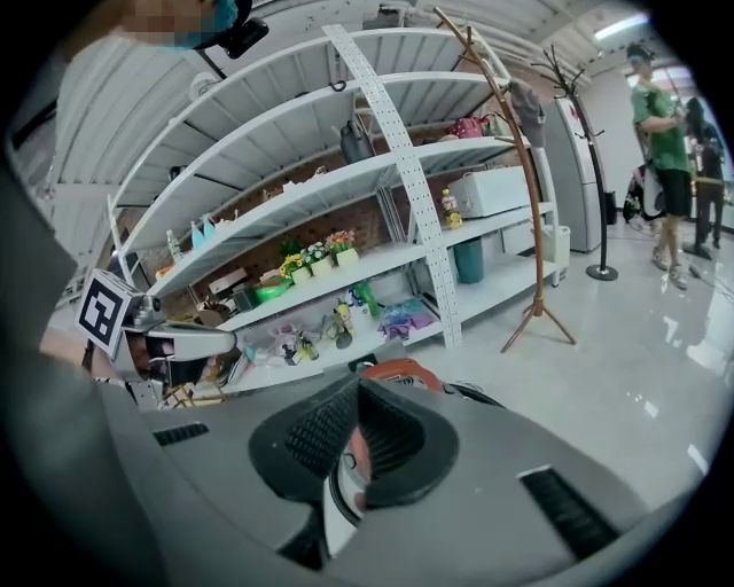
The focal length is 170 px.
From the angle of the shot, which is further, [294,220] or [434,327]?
[294,220]

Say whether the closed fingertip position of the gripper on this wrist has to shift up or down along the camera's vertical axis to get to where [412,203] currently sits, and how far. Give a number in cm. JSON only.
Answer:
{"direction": "up", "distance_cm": 44.7}

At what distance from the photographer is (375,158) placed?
0.610 m

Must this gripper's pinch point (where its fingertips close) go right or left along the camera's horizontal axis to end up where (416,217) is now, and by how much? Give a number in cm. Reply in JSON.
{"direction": "right", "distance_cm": 23.7}

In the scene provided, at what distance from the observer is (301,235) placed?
4.262ft

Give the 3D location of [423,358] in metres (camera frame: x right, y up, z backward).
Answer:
(0.344, -0.365, -0.938)

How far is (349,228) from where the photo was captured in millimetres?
1325

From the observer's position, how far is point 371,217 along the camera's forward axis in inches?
51.49

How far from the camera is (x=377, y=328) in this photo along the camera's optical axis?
105.9 cm

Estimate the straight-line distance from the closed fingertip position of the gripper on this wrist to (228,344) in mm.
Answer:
184

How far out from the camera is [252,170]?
898 millimetres

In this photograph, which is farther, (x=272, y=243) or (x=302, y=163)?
(x=272, y=243)

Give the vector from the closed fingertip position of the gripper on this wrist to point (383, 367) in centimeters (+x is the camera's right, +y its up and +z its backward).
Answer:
(5.6, -12.6, -30.4)

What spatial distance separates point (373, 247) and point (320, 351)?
0.887 metres

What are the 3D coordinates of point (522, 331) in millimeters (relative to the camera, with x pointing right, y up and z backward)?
(898, -210, -774)

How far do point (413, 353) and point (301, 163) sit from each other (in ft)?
5.005

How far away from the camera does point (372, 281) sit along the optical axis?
1.453 m

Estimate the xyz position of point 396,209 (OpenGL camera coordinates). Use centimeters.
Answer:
(24.0, 64.0, -120.7)

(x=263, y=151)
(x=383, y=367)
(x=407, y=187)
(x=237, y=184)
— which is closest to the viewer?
(x=383, y=367)

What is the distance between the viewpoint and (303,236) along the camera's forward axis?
130.4cm

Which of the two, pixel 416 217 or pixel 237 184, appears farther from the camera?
pixel 237 184

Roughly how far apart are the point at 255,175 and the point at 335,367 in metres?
1.361

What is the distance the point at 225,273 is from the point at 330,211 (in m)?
1.121

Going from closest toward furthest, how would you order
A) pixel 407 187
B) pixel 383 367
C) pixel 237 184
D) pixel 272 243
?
pixel 383 367 < pixel 407 187 < pixel 237 184 < pixel 272 243

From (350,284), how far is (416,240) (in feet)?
2.171

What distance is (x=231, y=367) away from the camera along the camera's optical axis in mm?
1051

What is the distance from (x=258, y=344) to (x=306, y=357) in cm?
66.9
